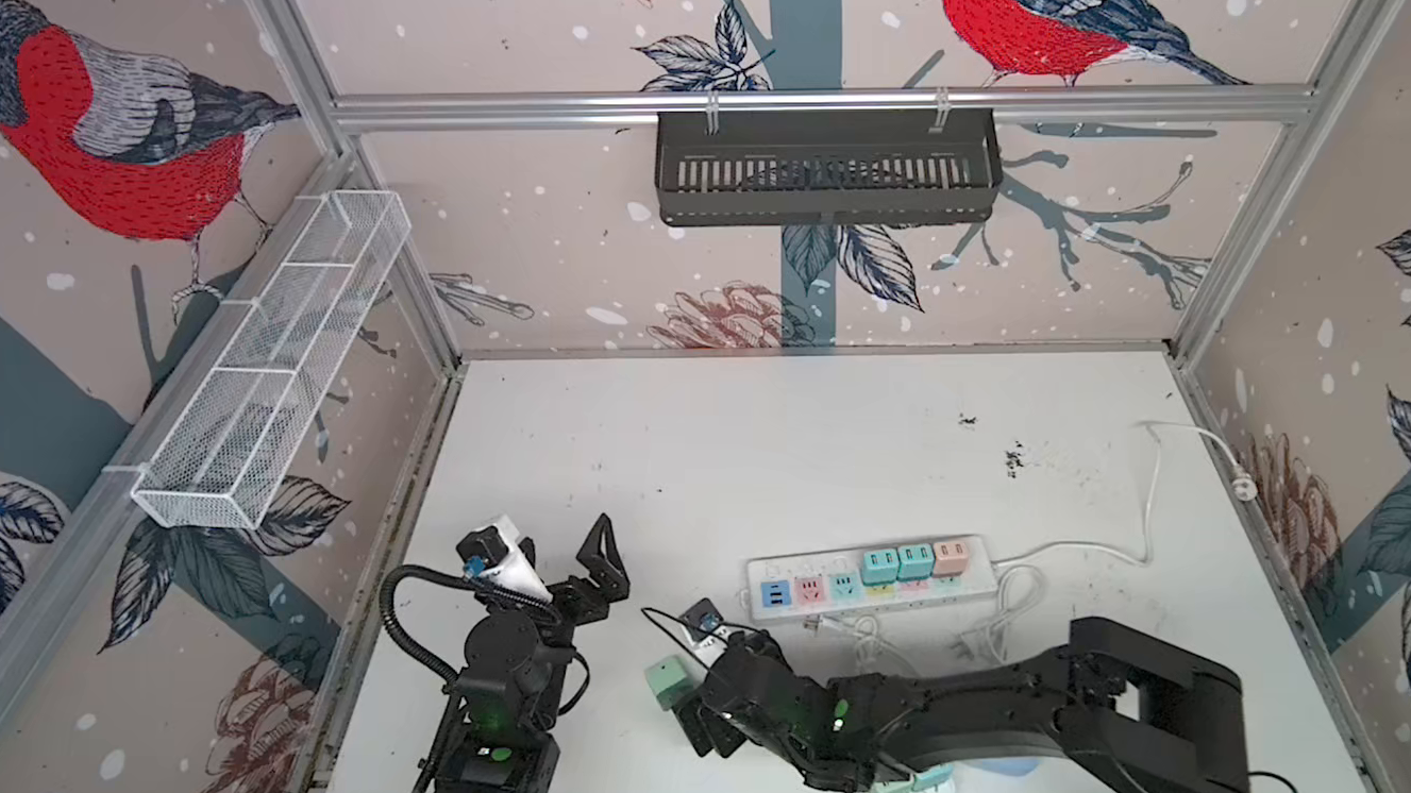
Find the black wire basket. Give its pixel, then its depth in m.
(716, 169), 0.956 m
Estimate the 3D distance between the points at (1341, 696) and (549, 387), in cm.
114.0
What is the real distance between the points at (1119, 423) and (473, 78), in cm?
99.0
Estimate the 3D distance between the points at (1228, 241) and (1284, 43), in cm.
28.6
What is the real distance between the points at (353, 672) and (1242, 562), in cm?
112.2
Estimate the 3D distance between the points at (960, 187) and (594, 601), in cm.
63.8
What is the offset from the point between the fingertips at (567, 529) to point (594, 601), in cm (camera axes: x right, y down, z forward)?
4.7, 5.7, -7.7
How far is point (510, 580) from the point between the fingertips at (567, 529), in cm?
11.3
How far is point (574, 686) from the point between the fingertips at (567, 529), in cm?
15.9
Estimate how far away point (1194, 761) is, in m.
0.456
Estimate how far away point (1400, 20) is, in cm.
84.2
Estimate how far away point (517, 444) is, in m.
1.144
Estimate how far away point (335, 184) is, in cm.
94.5
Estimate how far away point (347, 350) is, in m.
0.812
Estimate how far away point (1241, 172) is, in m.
1.040
